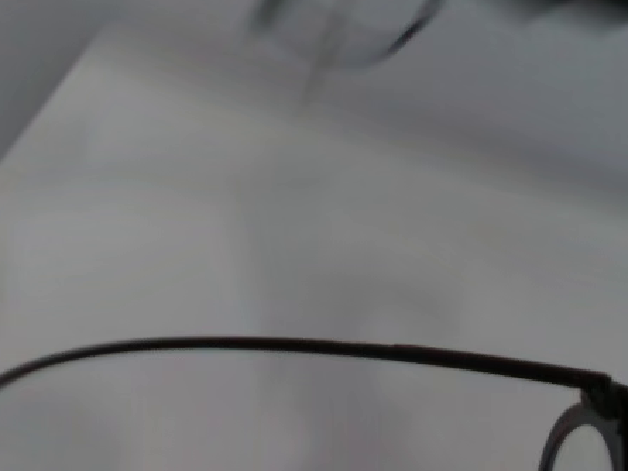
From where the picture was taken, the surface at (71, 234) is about 455 mm away.
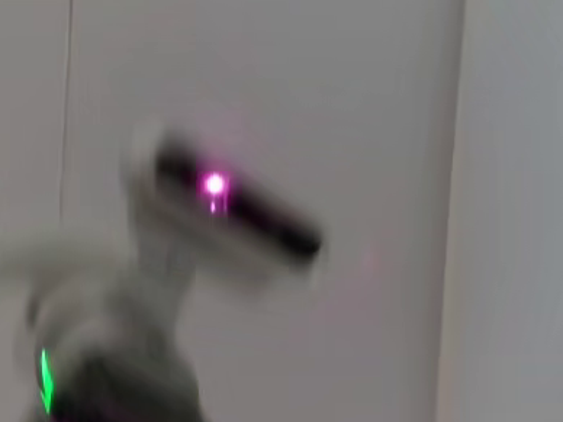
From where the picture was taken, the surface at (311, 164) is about 823 mm away.
